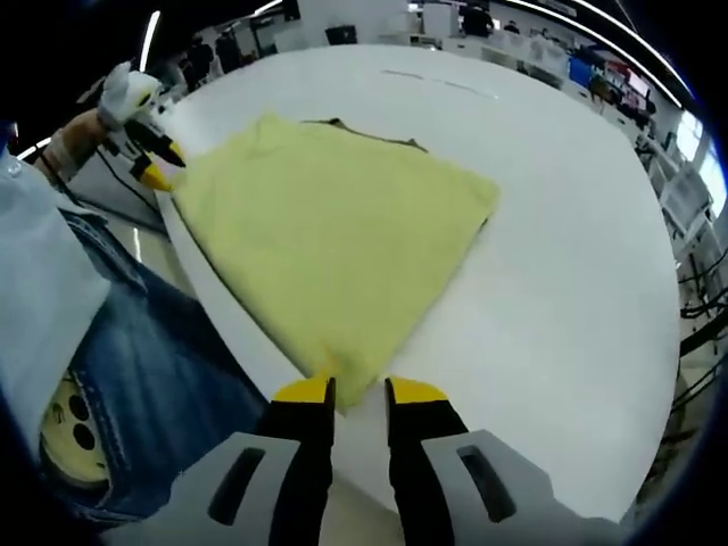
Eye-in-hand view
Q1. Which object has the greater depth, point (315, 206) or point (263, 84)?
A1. Point (263, 84).

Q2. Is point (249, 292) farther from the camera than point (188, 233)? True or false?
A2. False.

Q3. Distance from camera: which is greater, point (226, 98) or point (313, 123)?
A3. Point (226, 98).

